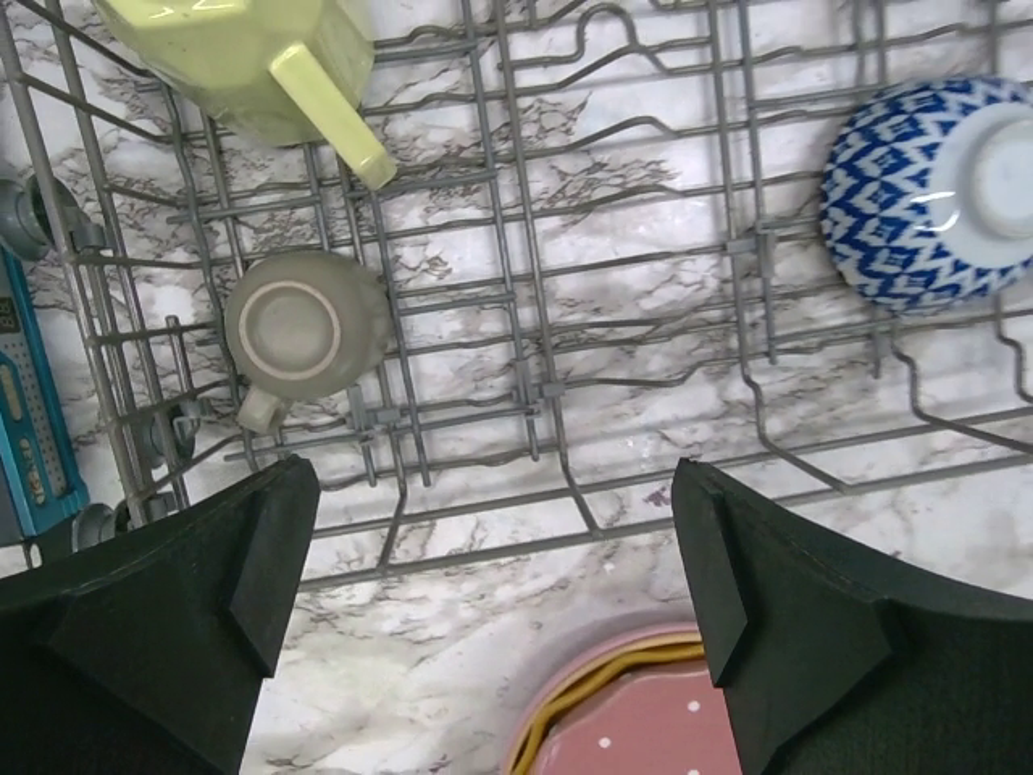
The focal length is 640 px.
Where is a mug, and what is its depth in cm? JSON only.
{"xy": [307, 314], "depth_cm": 25.1}
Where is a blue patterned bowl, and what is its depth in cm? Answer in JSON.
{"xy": [927, 186], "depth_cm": 27.2}
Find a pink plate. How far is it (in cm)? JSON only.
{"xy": [657, 722], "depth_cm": 31.8}
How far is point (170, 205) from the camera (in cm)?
29.1
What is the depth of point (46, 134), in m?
0.288
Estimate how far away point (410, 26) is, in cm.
29.5
